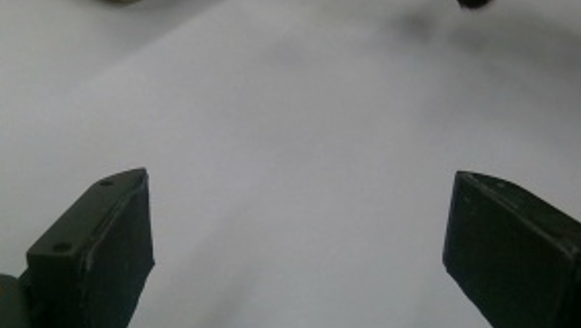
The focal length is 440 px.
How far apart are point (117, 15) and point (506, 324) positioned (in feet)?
0.810

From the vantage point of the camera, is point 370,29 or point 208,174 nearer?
point 208,174

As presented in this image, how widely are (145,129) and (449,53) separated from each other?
22.3 cm

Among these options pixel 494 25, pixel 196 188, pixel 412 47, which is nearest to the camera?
pixel 196 188

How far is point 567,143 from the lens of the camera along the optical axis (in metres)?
0.291

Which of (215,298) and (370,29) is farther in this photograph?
(370,29)

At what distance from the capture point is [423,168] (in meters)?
0.239

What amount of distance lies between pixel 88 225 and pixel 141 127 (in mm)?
137

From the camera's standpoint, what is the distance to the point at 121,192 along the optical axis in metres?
0.087

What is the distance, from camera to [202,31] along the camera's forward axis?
0.864ft

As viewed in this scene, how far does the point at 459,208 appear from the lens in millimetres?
101

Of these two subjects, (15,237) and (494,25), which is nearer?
(15,237)

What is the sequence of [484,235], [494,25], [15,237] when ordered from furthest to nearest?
[494,25], [15,237], [484,235]

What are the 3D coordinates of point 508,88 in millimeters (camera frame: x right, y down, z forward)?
(146, -50, 314)

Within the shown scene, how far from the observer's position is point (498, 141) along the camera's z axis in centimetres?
27.2

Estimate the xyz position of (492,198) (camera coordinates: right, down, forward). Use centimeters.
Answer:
(4.0, 0.7, 9.1)

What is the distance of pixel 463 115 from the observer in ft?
0.921

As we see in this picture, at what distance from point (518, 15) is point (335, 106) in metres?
0.238

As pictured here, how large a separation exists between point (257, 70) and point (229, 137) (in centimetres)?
5.7

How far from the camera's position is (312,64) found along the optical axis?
272mm

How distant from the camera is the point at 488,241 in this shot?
0.091 metres

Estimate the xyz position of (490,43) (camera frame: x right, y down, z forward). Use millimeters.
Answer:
(148, -89, 349)

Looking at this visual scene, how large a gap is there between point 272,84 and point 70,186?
122mm
